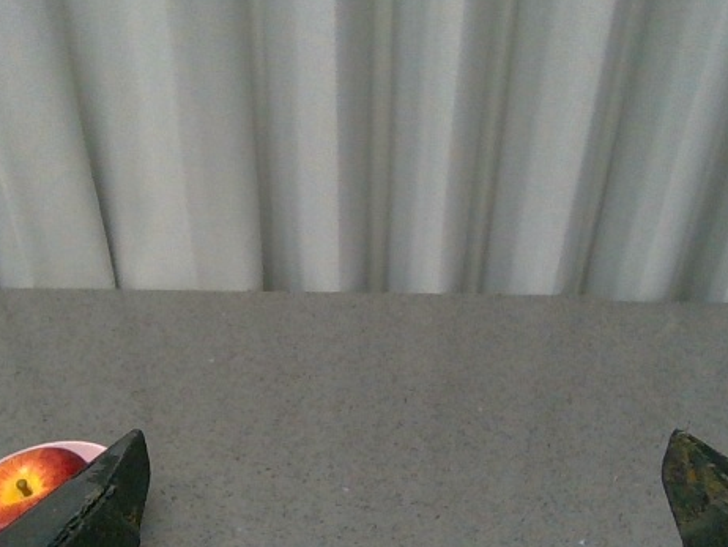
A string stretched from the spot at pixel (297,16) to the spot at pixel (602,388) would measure 0.45 m.
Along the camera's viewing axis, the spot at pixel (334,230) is 0.71 m out.
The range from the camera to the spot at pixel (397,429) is 0.52 m.
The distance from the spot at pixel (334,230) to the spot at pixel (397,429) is 0.26 m.
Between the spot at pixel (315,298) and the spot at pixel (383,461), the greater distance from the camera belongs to the spot at pixel (315,298).
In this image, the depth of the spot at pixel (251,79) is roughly 0.65 m.
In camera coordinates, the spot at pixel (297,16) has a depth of 0.61 m.
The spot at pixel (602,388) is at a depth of 0.59 m.
